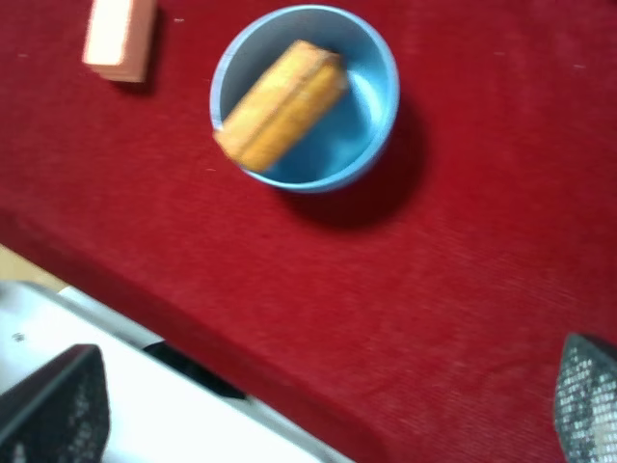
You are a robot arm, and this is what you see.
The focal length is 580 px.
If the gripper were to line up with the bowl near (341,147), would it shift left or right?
right

